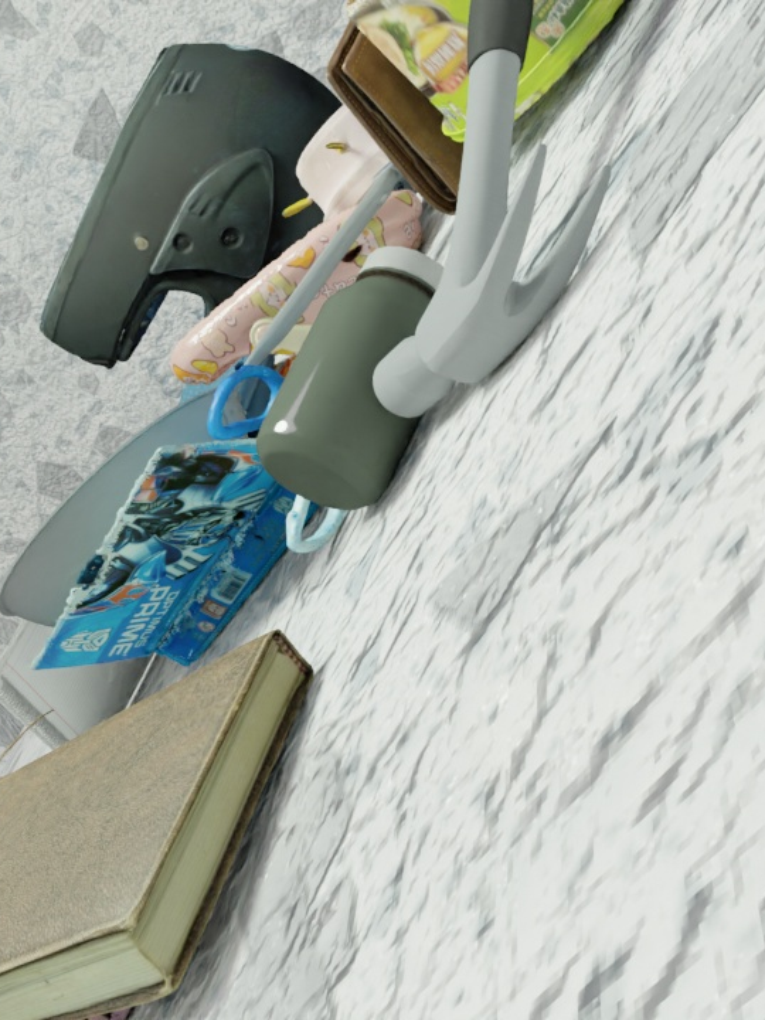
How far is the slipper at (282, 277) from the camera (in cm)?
85.5
